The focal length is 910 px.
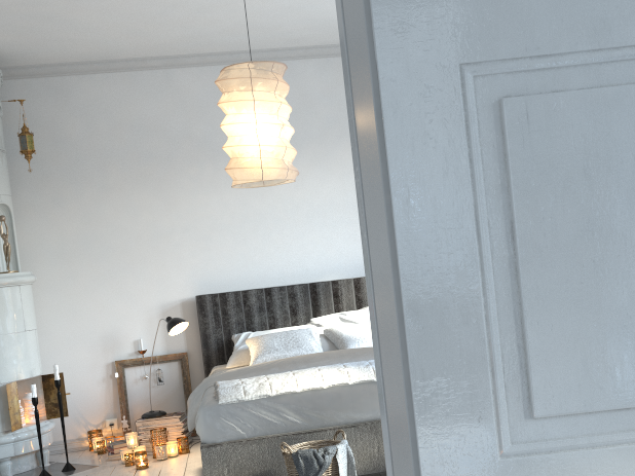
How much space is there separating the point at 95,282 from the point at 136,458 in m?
1.54

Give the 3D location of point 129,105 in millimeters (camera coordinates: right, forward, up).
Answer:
(-1381, 6970, 975)

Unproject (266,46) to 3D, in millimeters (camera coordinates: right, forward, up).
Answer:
(-369, 6899, 1408)

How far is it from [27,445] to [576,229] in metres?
5.51

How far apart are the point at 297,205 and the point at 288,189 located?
0.45 ft

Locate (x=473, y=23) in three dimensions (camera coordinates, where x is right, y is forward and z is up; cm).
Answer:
(23, 138, 32)

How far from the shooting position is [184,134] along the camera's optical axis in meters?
7.00

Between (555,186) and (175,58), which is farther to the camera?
(175,58)

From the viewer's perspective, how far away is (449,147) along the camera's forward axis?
138 centimetres

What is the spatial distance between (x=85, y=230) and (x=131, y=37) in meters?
1.50

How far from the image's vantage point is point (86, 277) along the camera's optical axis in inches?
272

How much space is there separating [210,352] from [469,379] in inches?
219

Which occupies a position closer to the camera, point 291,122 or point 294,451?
point 294,451

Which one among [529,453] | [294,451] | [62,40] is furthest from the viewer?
[62,40]

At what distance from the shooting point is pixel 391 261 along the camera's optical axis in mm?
1460

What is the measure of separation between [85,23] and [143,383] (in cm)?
264

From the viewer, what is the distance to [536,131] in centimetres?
137

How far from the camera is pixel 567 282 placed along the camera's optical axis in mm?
1364

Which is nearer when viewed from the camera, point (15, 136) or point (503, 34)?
point (503, 34)

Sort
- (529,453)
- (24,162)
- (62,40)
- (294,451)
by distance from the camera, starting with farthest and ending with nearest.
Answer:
(24,162) → (62,40) → (294,451) → (529,453)

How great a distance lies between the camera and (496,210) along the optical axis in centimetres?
138

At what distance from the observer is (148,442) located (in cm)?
645

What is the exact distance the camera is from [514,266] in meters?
1.38
